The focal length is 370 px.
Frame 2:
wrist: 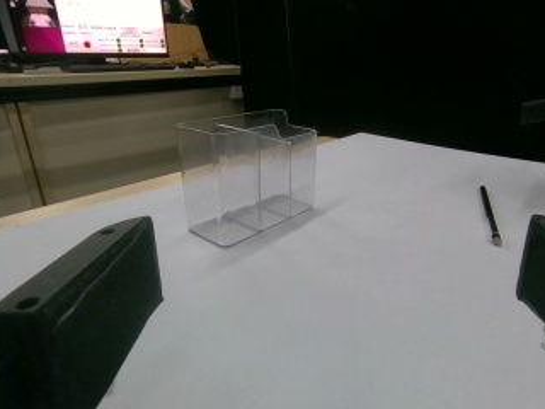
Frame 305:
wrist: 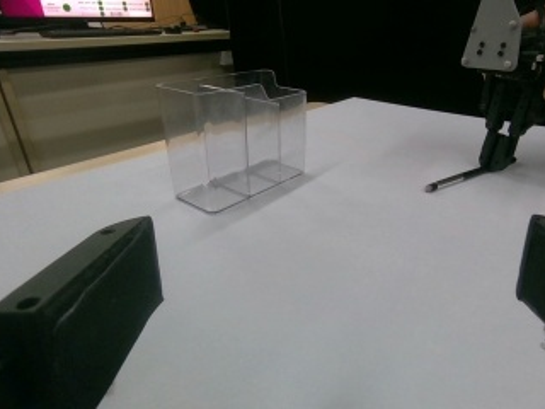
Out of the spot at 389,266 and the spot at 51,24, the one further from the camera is the spot at 51,24.
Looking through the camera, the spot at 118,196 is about 0.35 metres away.
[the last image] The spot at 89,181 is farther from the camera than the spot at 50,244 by 0.10 metres.
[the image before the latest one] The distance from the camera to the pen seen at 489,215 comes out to 0.36 metres.
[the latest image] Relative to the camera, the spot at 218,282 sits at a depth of 0.24 metres.
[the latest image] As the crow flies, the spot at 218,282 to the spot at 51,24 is 1.71 metres.
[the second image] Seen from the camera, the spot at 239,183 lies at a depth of 0.33 metres.
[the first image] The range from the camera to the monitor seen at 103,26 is 1.63 metres.
